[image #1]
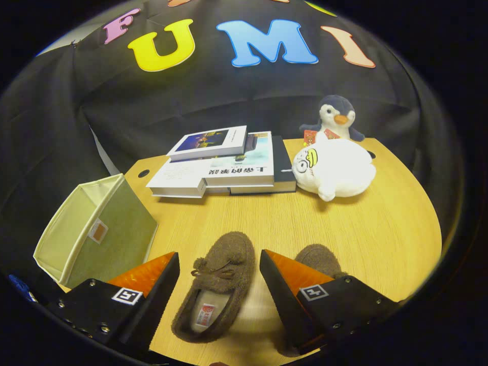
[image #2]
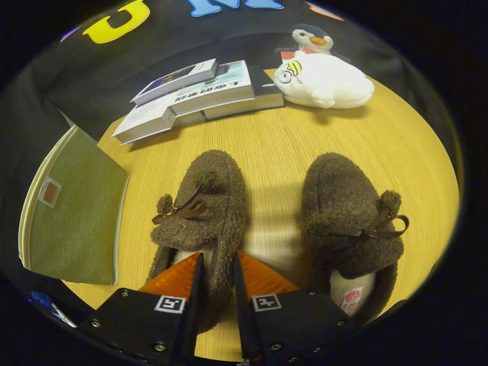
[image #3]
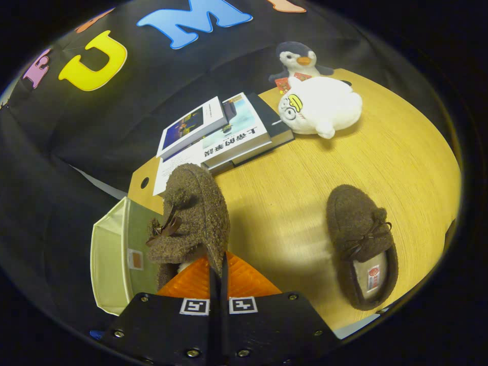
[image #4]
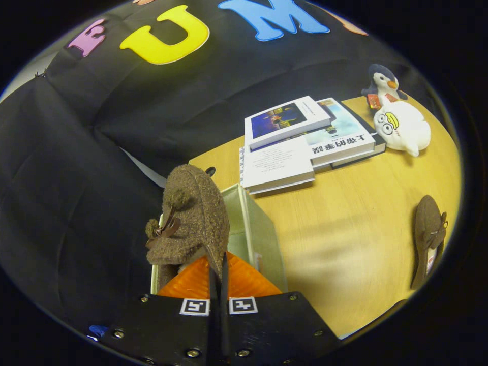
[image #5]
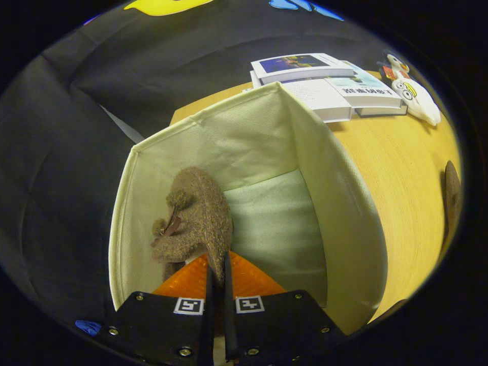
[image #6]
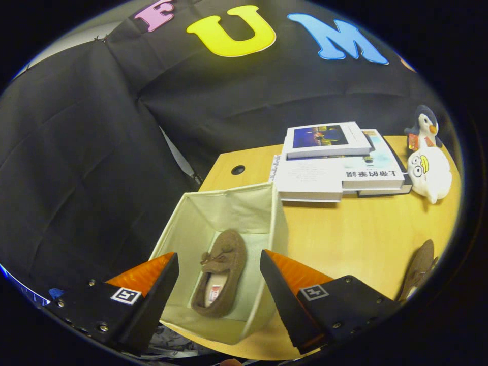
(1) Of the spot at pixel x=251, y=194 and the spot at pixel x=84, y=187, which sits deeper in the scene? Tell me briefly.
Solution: The spot at pixel x=84, y=187 lies farther out.
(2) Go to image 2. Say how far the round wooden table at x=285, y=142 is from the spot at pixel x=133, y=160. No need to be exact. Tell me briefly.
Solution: It's about 0.32 meters.
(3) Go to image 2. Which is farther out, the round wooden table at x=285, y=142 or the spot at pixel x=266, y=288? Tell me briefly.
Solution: The round wooden table at x=285, y=142.
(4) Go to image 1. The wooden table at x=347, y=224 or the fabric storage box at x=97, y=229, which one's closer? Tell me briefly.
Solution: The fabric storage box is closer to the camera.
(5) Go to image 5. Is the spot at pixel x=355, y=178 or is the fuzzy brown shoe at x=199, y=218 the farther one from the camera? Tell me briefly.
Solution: I think the fuzzy brown shoe at x=199, y=218.
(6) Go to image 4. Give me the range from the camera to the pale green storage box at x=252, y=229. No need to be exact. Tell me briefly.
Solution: Its depth is about 0.21 meters.
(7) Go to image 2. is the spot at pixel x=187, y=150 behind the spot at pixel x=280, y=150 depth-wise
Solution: yes
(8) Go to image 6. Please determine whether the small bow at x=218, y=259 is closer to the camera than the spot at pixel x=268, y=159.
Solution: yes
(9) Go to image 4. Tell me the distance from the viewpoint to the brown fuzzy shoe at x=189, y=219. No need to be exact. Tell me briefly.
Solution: I'd estimate 0.14 meters.
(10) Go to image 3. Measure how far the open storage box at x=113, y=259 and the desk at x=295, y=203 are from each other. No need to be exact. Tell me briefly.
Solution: Approximately 0.46 meters.
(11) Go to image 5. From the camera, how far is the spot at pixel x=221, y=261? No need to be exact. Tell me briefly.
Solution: I'd say 0.11 meters.
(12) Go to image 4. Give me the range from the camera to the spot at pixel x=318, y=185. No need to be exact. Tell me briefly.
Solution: 0.37 meters, roughly.
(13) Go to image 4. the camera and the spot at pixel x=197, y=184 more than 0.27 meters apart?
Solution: no
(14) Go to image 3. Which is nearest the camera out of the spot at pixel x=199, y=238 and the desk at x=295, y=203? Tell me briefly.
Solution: It looks like the spot at pixel x=199, y=238 is nearer.
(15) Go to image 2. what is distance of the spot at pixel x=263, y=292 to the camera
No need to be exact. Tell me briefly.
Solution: Estimated at 0.07 meters.
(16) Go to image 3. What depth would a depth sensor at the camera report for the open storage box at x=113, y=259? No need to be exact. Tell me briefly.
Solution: Roughly 0.28 meters from the viewpoint.
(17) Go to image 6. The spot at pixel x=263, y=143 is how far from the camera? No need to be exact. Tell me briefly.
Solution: 0.76 meters, roughly.
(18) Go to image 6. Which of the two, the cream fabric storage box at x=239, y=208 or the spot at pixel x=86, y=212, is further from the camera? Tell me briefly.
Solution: I think the spot at pixel x=86, y=212.
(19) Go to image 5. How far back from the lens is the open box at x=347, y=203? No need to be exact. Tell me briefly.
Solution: About 0.09 meters.
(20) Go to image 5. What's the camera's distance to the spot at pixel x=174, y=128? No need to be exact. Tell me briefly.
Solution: It's 0.16 meters away.
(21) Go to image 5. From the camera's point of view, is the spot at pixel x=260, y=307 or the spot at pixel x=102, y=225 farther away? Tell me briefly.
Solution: The spot at pixel x=102, y=225.
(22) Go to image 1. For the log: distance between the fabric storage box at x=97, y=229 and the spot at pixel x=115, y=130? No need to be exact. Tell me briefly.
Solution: Around 0.80 meters, point to point.
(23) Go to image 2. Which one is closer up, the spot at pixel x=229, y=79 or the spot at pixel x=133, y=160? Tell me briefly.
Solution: It's the spot at pixel x=229, y=79.
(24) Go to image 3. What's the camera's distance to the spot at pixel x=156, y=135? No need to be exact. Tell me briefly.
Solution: Close to 0.66 meters.
